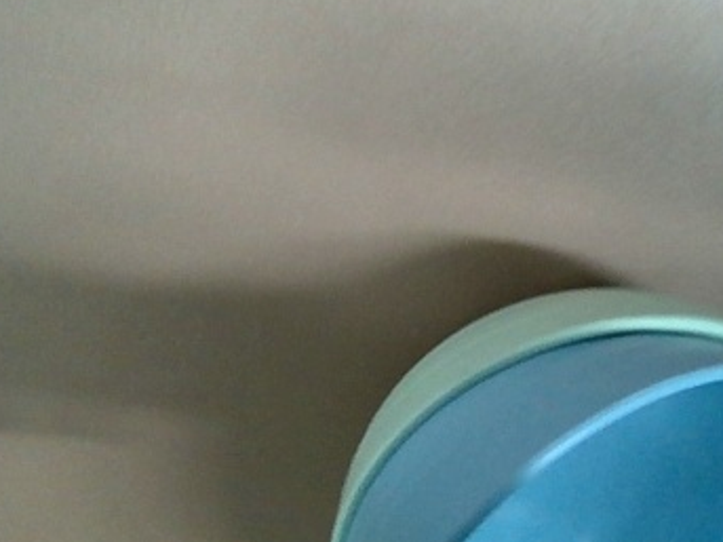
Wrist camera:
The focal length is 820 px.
what is distance of the surface at (469, 192) to the camera 8.2 in
Point to the pale green bowl. If it isn't there, say 'N/A'. (464, 378)
Give the depth of the surface at (260, 465) relative to the camera. 9.3 in
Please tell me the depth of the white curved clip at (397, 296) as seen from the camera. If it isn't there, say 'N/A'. N/A
